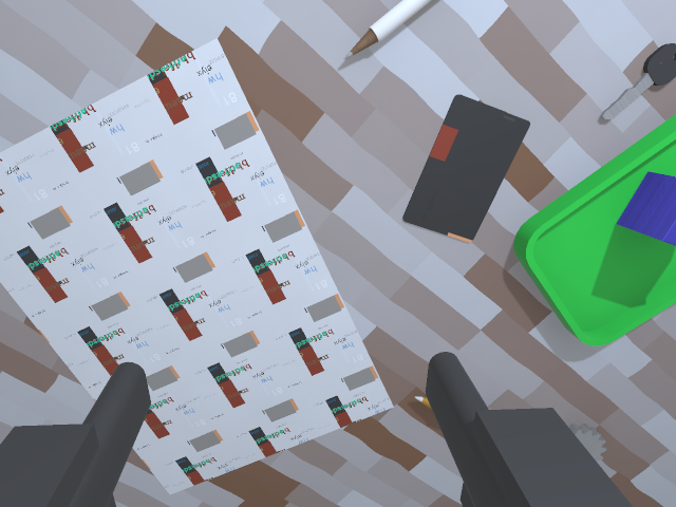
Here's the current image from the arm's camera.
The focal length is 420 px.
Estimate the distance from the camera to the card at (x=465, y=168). It's about 0.283 metres away.
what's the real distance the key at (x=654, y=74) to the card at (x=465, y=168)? Somewhere around 0.123 metres.
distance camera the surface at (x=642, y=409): Somewhere near 0.377 metres.
